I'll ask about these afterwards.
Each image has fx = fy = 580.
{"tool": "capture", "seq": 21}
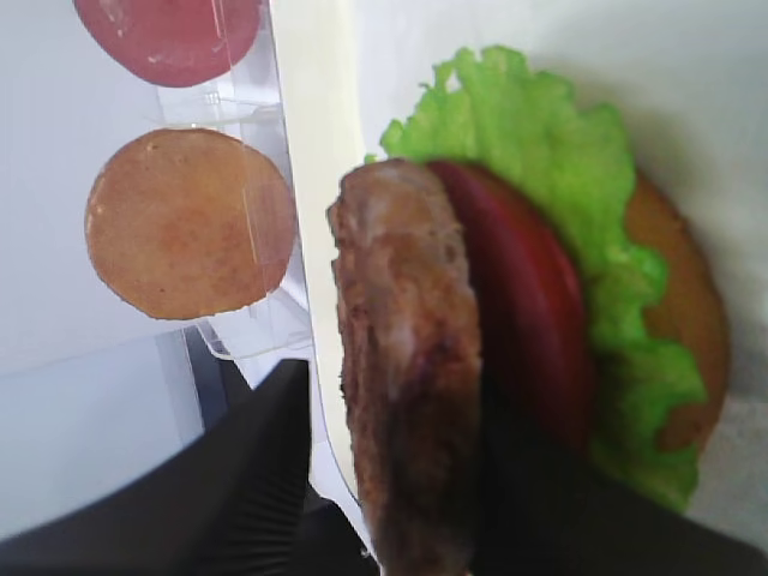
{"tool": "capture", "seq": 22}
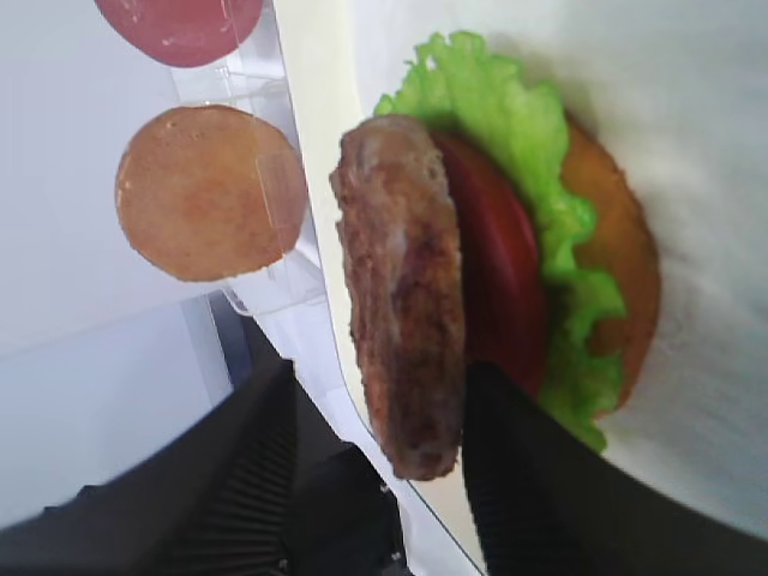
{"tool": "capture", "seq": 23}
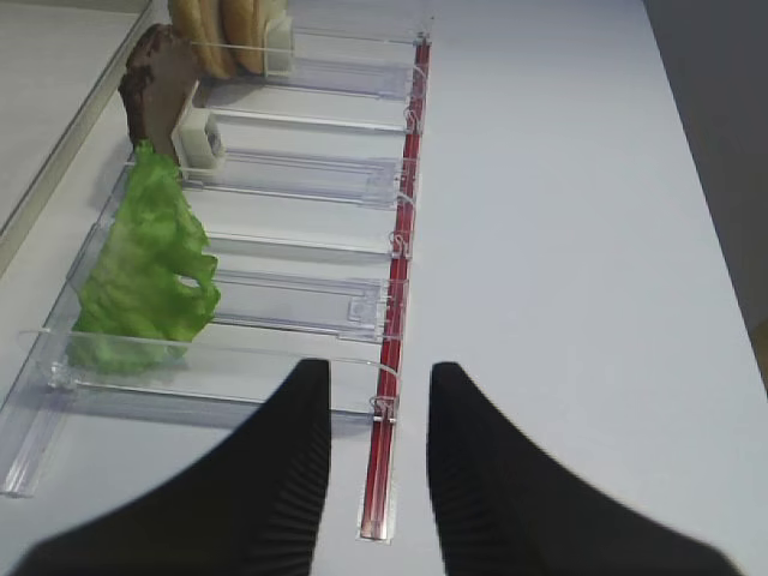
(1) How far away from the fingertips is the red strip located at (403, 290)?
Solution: Estimated at 0.223 metres.
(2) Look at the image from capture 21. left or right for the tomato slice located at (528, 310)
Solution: I'm going with right.
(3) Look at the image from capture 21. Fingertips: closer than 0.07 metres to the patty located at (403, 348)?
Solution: Yes.
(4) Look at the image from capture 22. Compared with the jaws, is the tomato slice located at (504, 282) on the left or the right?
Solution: Should be right.
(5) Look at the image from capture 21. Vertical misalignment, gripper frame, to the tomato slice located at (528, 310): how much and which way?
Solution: 0.024 metres up in the wrist view.
